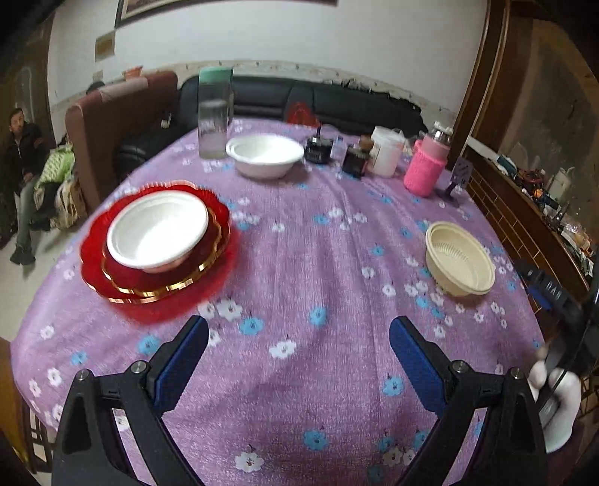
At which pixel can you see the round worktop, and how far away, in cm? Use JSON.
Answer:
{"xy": [330, 239], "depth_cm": 33.6}

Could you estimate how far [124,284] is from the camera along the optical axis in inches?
7.70

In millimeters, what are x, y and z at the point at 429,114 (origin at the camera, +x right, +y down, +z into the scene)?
(1069, -1125, 1409)

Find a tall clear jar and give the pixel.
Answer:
[214, 116]

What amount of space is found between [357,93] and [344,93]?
3.64 inches

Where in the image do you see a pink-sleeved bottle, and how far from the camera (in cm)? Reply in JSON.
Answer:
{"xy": [427, 164], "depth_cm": 43.5}

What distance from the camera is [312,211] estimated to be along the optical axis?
1.230 ft

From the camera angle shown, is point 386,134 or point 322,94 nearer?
point 386,134

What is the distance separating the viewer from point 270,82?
4.062ft

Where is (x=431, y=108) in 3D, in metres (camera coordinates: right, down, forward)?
(1.073, -1.162, 1.370)

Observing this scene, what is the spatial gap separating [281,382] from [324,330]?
0.241 ft

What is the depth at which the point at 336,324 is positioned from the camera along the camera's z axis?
24.3 centimetres

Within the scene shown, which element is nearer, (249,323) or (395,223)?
(249,323)

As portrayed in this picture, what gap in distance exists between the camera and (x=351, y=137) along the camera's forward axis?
0.680 meters

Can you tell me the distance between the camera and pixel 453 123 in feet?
4.634

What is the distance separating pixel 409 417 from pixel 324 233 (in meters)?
0.275

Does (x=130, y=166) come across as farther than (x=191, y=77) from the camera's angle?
No

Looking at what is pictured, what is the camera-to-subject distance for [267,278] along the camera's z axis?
10.65 inches

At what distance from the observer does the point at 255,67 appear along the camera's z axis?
1.281 metres

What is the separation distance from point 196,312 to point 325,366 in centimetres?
14.3
